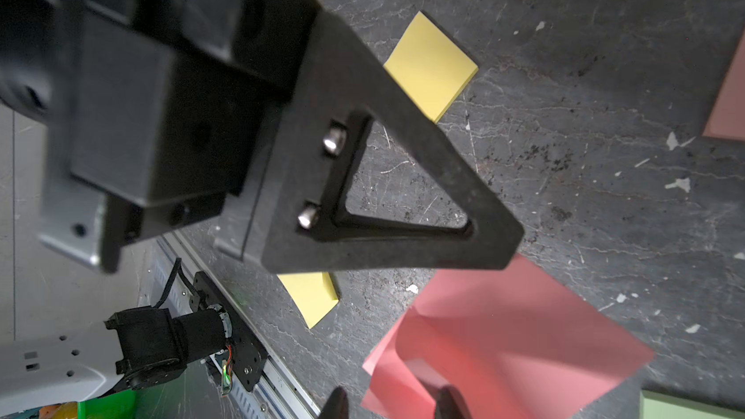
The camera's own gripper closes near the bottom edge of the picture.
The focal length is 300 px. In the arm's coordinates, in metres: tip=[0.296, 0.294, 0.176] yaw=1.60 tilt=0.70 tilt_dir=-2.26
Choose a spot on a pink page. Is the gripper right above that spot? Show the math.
Pink page: at (573, 350)
Spot straight below the gripper: (416, 382)
Offset right in the picture ≈ 0.047 m
Offset up in the picture ≈ 0.013 m
Picture right, in the arm's axes = (cos(yaw), sin(yaw)) = (cos(1.60), sin(1.60)) = (-0.029, 1.000)
Picture up, in the arm's axes = (-sin(yaw), cos(yaw)) = (-1.000, -0.029)
Move = offset right · picture right + offset up · picture up = 0.047 · (-0.029, 1.000) + 0.013 · (-1.000, -0.029) = (-0.014, 0.047) m
Target = tip + move = (0.296, 0.294) + (-0.014, 0.047) = (0.282, 0.341) m
Length of the move = √((-0.014)² + 0.047²) = 0.049 m
Lined up (within 0.02 m)? 0.049 ≥ 0.02, so no
